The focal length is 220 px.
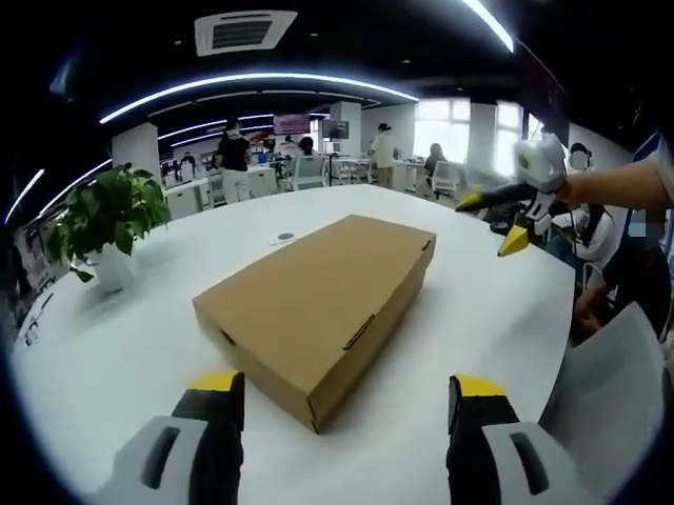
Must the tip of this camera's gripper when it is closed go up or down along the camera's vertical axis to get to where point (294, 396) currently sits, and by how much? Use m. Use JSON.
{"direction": "down", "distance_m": 0.028}

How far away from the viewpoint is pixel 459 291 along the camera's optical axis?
1.135ft

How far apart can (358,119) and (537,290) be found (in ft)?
21.83

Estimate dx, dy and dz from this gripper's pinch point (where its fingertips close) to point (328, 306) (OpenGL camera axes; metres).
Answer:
(-0.013, 0.024, -0.051)

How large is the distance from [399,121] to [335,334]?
240.87 inches

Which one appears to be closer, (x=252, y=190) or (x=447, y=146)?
(x=252, y=190)

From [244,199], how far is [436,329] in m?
2.82

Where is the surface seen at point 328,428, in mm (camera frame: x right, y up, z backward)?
(-18, -142, -167)

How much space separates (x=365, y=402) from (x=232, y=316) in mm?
149

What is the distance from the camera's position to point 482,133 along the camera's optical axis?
3.23 m

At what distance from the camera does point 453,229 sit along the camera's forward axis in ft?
2.01

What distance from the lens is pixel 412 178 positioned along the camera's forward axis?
4.13 m

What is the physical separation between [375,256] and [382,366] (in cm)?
12.5

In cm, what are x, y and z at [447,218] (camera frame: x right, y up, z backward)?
(35.1, 19.6, -70.9)

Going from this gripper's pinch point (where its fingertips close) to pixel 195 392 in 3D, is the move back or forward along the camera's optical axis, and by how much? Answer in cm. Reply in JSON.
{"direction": "back", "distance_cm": 6.0}

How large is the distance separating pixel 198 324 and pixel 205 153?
690.9 cm

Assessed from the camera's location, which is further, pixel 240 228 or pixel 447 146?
pixel 447 146

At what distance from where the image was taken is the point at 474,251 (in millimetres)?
486

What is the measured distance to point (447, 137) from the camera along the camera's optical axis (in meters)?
3.87

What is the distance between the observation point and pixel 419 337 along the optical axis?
266mm

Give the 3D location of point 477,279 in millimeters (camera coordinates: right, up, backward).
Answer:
(254, -11, -381)

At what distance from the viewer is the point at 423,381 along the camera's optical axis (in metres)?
0.21

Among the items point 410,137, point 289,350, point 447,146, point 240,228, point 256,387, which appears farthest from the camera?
point 410,137

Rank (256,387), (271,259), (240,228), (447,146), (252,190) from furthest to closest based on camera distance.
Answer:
(447,146)
(252,190)
(240,228)
(271,259)
(256,387)

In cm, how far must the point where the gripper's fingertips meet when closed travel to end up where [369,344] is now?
5.8

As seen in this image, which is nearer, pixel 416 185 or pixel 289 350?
pixel 289 350

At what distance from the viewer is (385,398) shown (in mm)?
196
